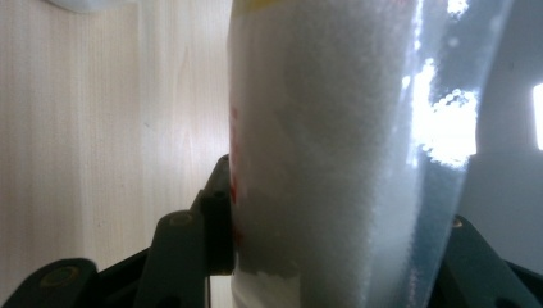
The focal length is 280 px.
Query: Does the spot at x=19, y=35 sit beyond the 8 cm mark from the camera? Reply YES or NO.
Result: YES.
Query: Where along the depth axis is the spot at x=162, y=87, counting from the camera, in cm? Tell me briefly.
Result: About 23.5 cm.
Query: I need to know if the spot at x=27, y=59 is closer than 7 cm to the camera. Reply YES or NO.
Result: NO.
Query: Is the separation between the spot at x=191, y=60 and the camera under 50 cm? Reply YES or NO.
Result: YES.
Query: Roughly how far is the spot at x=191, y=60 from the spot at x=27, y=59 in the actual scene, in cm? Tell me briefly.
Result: Best guess: 16.6 cm.
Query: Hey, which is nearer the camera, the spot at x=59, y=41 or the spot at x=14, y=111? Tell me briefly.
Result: The spot at x=14, y=111 is closest.
